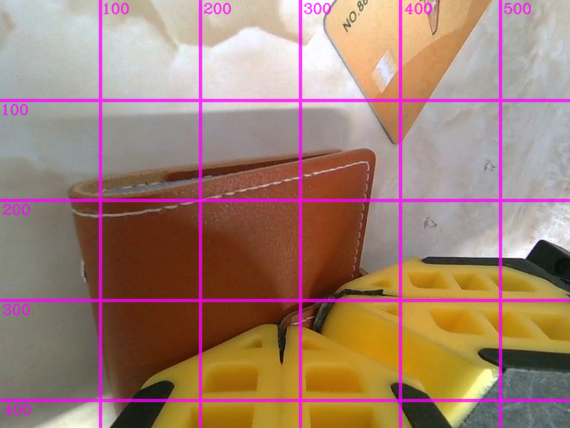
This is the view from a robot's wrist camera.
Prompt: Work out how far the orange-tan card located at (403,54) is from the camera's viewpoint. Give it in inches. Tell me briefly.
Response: Approximately 4.4 in.

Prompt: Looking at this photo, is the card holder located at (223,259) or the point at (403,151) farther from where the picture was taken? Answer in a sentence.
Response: The more distant is the point at (403,151).

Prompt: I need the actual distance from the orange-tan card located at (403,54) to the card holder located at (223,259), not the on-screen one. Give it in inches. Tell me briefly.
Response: About 3.5 in apart.

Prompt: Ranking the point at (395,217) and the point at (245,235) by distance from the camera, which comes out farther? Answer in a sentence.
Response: The point at (395,217) is farther.

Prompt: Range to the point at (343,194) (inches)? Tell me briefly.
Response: Around 3.6 in.

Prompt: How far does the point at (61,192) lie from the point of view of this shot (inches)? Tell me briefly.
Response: About 2.6 in from the camera.

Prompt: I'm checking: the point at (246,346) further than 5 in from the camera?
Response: No

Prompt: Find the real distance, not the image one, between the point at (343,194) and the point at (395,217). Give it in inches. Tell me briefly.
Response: approx 2.3 in

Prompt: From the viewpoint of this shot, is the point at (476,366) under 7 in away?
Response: Yes

